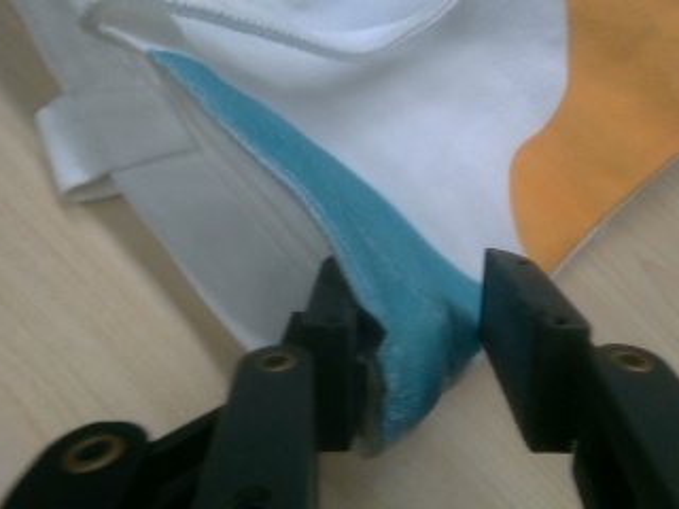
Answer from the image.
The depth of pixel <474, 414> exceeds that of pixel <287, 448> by 3.5 in.
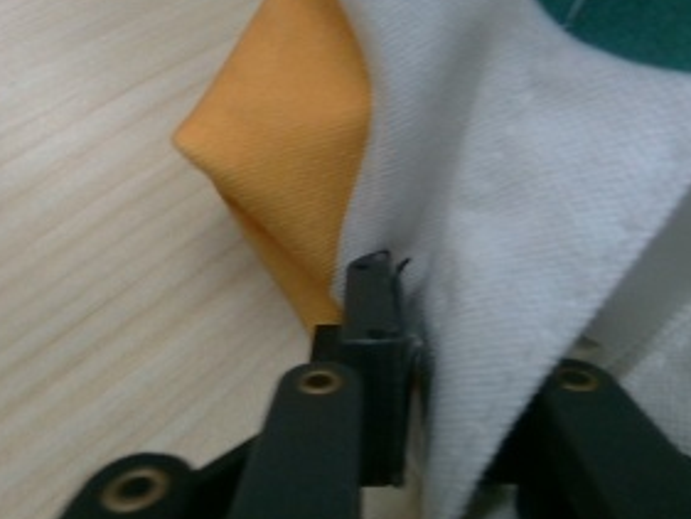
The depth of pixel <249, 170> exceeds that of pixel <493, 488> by 1.7 in.
